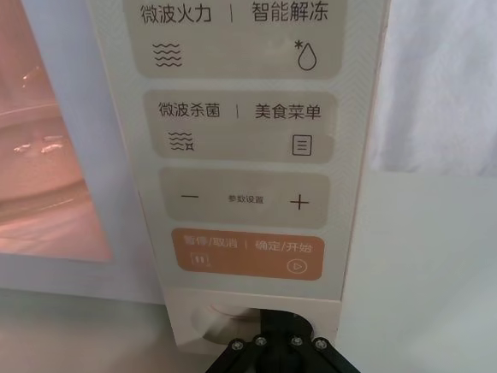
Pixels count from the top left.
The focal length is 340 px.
Give me a length estimate for the orange button at (x=274, y=256).
Answer: 2.3 inches
